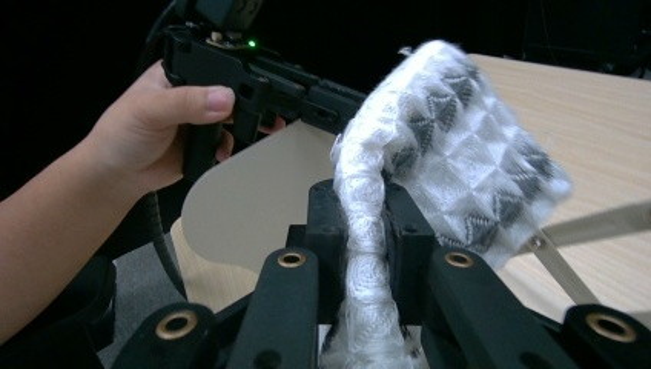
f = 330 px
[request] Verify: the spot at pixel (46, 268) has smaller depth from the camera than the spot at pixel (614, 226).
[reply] No.
